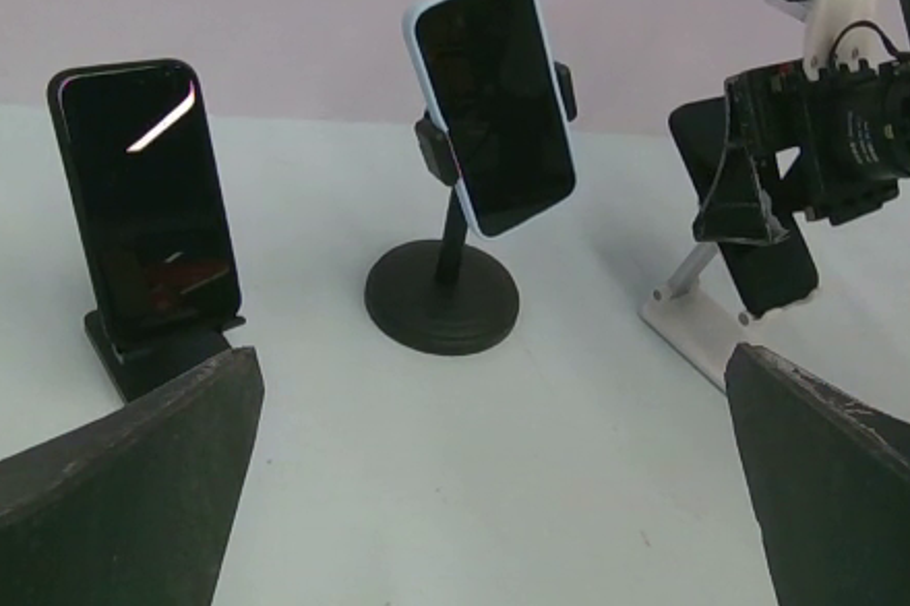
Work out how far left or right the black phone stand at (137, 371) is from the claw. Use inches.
Just about 8.4 inches to the left.
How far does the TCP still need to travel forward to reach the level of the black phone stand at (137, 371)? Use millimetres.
It's 170 millimetres.
